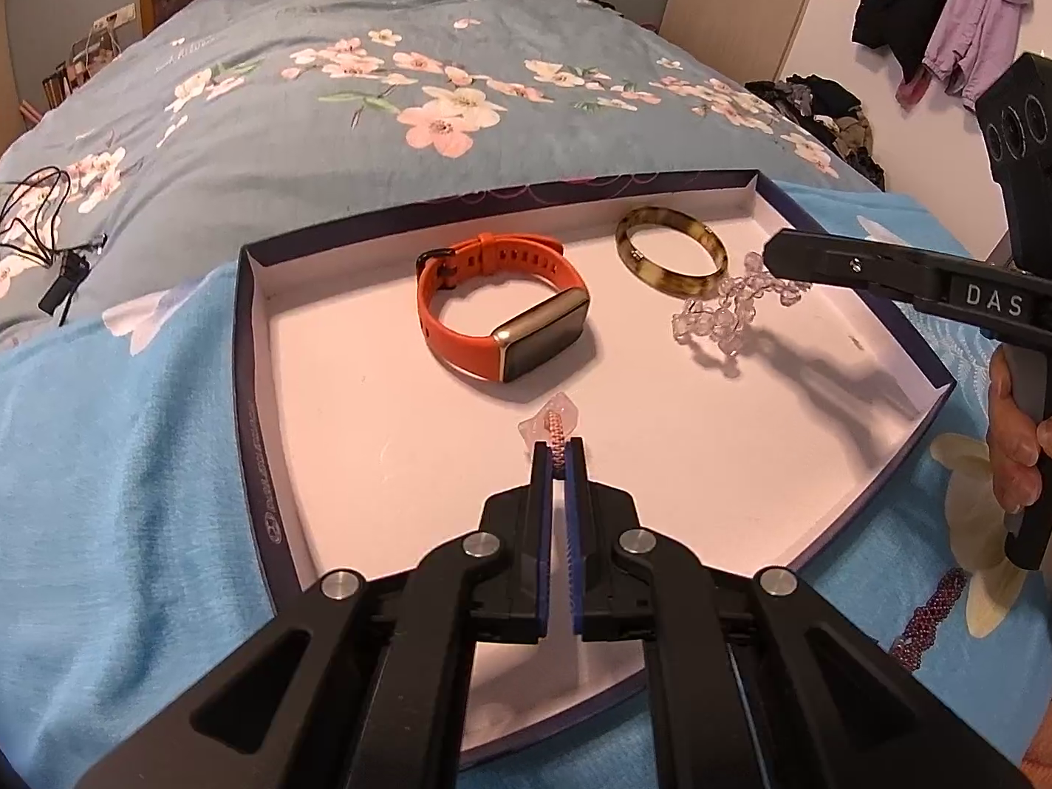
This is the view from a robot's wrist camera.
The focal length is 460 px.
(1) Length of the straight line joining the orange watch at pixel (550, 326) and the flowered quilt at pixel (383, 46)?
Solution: 66.7 centimetres
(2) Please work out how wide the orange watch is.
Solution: 6.6 centimetres
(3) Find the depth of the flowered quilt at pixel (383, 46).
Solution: 57.1 centimetres
